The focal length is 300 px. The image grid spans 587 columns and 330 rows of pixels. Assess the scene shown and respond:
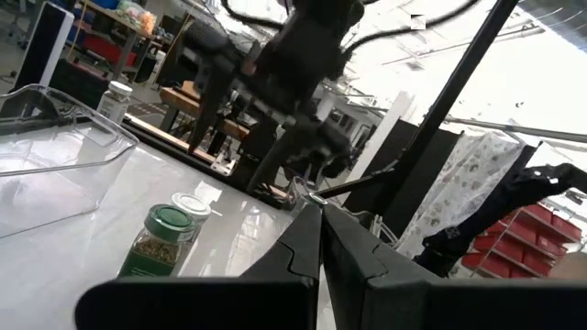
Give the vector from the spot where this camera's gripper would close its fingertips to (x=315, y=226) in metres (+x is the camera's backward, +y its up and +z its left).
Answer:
(0.027, 0.003, 0.004)

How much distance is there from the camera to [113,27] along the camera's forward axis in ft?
11.775

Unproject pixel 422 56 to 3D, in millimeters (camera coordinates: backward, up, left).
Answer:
(-4157, 1568, -1786)

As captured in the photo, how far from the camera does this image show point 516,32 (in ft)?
9.102

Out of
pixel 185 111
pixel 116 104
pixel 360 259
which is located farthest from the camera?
pixel 185 111

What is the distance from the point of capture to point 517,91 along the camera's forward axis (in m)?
3.506

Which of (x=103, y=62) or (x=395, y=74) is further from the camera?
(x=395, y=74)

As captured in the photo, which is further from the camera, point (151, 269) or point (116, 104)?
point (116, 104)

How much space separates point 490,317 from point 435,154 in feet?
11.527

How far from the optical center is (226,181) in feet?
2.508

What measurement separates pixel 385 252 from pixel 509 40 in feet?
12.318

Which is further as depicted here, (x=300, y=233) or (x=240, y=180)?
(x=240, y=180)

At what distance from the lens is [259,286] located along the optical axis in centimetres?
3.4

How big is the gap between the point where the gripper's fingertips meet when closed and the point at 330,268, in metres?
0.026

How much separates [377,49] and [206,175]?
4211 millimetres

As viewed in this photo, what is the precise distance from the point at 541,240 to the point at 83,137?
3813mm

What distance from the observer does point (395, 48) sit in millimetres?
4216

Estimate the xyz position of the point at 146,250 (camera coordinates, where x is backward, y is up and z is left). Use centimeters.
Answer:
(-25.9, -7.3, 13.1)

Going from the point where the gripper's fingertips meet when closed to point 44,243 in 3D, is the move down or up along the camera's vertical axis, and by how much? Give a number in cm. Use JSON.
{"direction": "down", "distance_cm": 6.2}

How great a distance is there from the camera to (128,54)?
3.718m

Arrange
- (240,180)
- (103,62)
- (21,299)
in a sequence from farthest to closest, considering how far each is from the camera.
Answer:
1. (103,62)
2. (240,180)
3. (21,299)

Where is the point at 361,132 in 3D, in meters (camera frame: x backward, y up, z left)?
(-4.267, 0.506, -0.951)

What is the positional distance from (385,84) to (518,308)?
4719 mm

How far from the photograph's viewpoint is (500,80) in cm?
350.2

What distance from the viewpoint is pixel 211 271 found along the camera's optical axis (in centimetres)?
41.6

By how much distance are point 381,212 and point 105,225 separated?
2.171 ft

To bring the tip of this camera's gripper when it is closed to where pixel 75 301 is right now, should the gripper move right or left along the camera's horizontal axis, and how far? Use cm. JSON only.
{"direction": "left", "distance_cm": 21.6}
